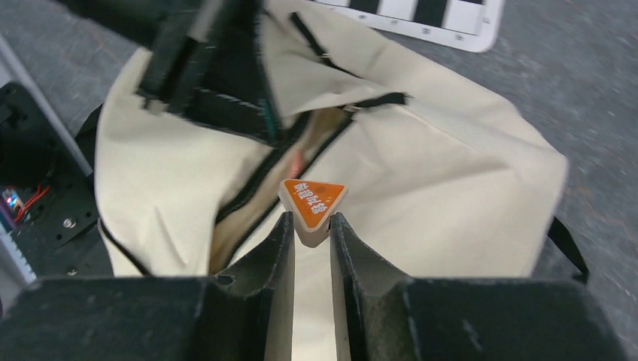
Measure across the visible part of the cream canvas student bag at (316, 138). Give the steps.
Physical size ≈ 38.8 cm
Edges: (98, 138), (543, 138)
Size in pixels = 543 − 98 = 445 px
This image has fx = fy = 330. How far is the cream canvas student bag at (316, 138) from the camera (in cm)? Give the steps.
Depth = focal length × physical size / size in pixels = 330 × 38.8 / 445 = 28.8 cm
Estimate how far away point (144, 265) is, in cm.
29.2
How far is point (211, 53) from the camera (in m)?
0.167
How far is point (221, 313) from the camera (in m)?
0.039
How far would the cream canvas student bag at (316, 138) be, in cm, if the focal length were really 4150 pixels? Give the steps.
Depth = focal length × physical size / size in pixels = 4150 × 38.8 / 445 = 361.8 cm
